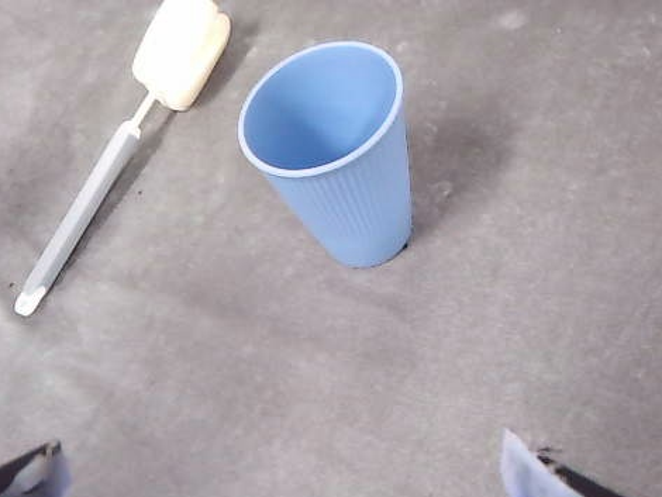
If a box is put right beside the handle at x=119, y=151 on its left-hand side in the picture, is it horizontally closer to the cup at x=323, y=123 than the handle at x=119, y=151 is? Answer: No
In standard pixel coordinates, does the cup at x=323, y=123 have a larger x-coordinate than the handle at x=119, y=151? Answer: Yes
